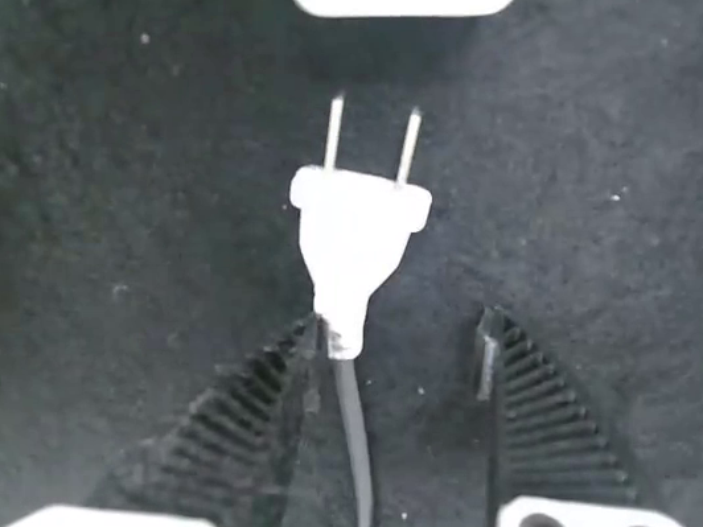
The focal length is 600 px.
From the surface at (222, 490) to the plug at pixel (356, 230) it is 5 cm.
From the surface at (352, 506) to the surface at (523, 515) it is 8 cm.
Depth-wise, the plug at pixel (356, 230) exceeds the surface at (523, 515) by 4 cm.
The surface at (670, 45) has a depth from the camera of 10 cm.
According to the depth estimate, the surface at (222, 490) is 9 cm from the camera.
